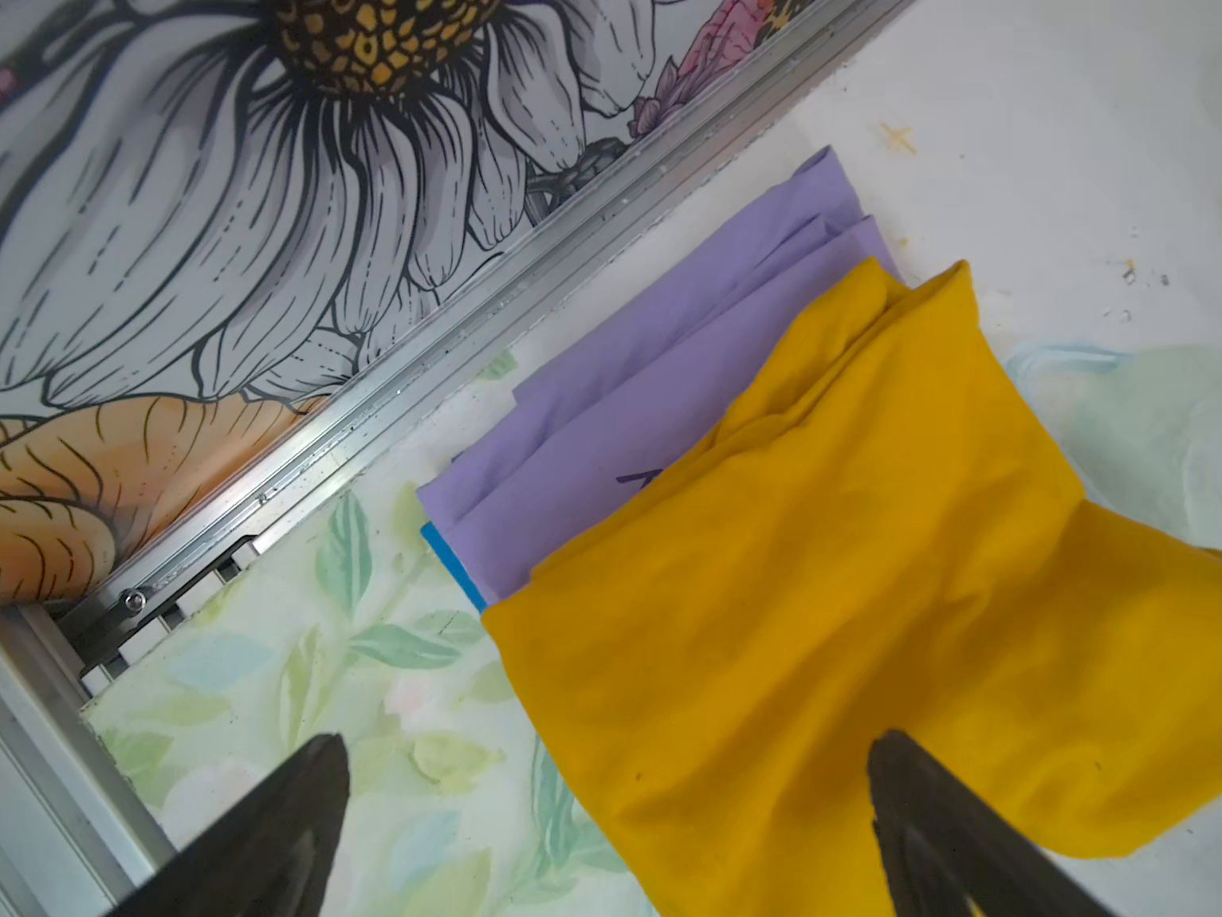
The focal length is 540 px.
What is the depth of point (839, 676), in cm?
17.7
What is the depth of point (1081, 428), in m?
0.27
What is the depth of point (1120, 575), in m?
0.18
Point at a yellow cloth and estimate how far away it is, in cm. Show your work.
Location: (866, 569)
Edges: (657, 906), (1085, 501)
Size in pixels = √((1085 - 657)² + (906 - 501)²) = 589 px
Actual size ≈ 20.1 cm
Depth = focal length · actual size / size in pixels = 540 · 20.1 / 589 = 18.4 cm
